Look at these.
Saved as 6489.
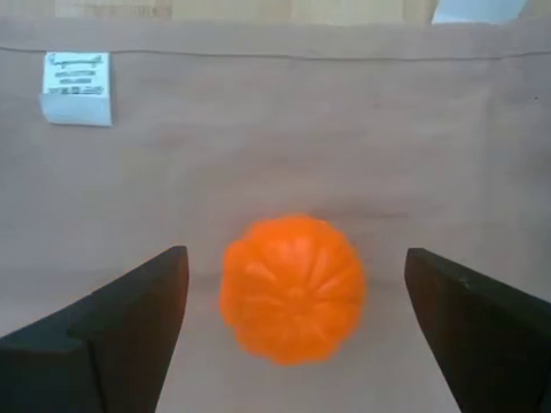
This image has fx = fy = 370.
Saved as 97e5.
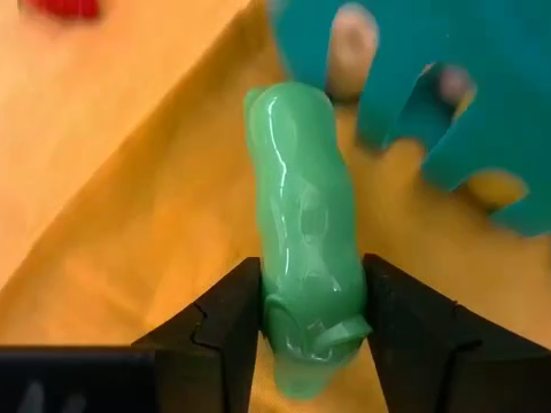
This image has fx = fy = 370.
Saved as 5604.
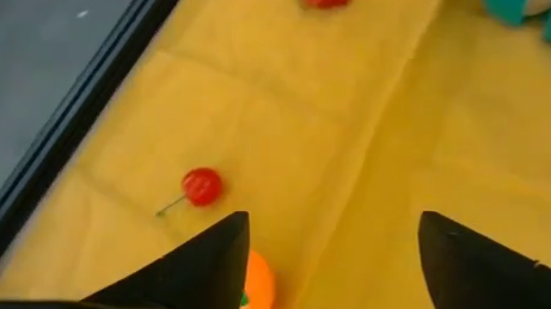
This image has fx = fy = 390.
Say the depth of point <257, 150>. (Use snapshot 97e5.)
4.1 in
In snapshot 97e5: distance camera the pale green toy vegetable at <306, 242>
3.6 in
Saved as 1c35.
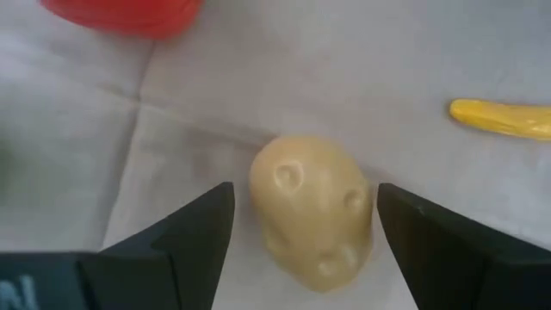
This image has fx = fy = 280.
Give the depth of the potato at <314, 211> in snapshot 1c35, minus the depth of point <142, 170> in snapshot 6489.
-2.0 in
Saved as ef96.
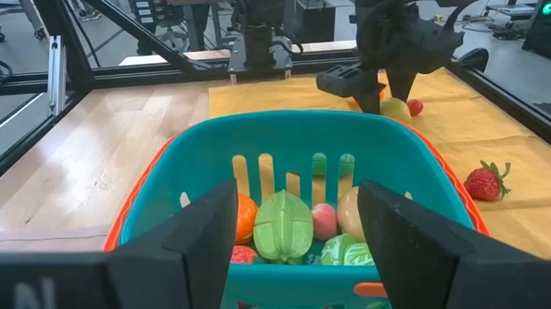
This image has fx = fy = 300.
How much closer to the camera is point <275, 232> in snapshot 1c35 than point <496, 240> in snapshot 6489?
2.0 in
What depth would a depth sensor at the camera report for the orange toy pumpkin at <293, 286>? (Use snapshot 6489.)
4.5 in
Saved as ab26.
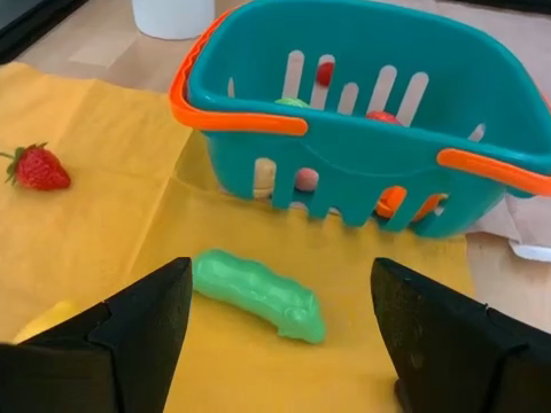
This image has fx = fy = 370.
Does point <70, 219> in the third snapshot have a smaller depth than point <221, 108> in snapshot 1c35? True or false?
false
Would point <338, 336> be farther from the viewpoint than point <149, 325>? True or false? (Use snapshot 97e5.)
false
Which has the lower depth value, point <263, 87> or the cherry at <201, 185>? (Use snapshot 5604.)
the cherry at <201, 185>
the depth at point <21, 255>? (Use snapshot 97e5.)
5.0 in
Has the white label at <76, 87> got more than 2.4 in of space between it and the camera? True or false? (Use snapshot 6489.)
true
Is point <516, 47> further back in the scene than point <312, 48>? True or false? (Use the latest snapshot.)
true
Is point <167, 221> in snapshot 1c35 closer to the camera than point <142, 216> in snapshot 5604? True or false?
true
